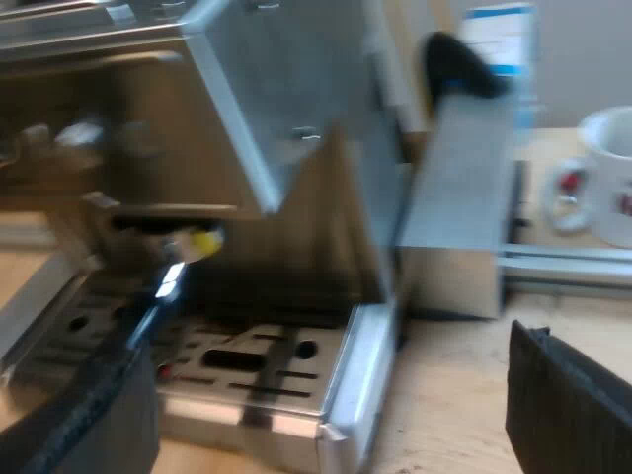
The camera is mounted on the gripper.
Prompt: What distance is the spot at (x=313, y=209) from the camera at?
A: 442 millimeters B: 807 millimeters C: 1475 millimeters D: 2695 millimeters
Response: A

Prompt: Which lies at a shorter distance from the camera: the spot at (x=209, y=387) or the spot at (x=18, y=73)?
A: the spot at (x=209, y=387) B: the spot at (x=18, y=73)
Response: B

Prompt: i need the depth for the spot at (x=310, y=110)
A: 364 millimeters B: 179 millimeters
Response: A

